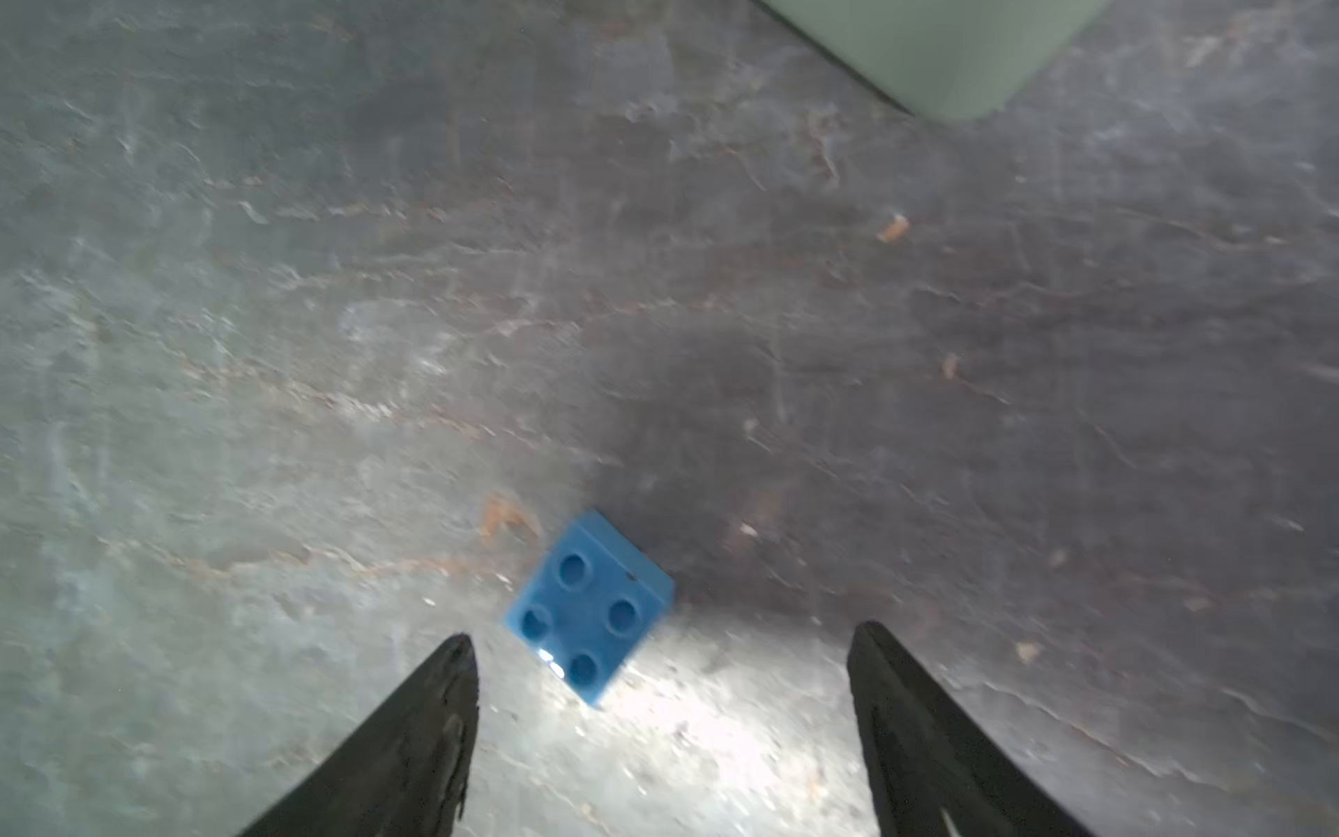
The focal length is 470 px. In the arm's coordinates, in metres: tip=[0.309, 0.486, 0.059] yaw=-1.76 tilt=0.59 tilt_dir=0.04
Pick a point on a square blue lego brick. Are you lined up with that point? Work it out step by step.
Square blue lego brick: pixel (590, 609)
Going straight down, the gripper lands at: (683, 609)
Error right in the picture ≈ -0.022 m
Error up in the picture ≈ 0.005 m
Picture right, in the arm's axes = (cos(yaw), sin(yaw)) = (cos(-1.76), sin(-1.76)) = (-0.188, -0.982)
Picture up, in the arm's axes = (-sin(yaw), cos(yaw)) = (0.982, -0.188)
Move = error right · picture right + error up · picture up = -0.022 · (-0.188, -0.982) + 0.005 · (0.982, -0.188) = (0.009, 0.021) m
Goal = tip + move = (0.309, 0.486) + (0.009, 0.021) = (0.318, 0.507) m
Length of the move = √(0.009² + 0.021²) = 0.023 m
Lined up (within 0.02 m)? 0.023 ≥ 0.02, so no
